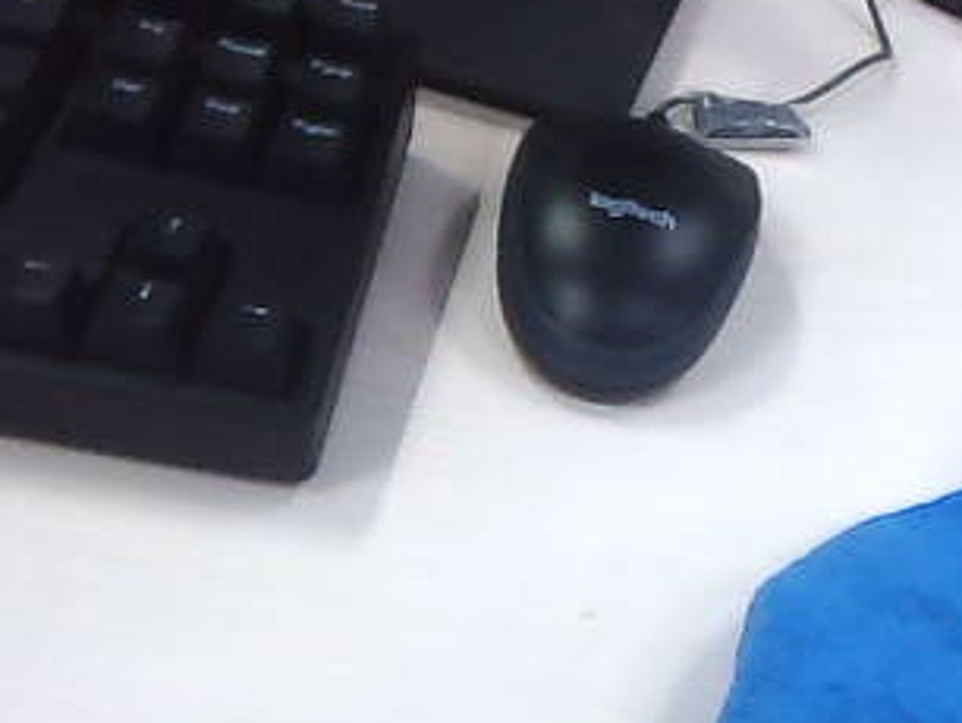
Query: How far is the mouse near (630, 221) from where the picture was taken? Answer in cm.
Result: 32.0
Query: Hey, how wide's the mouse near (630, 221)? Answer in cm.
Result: 5.9
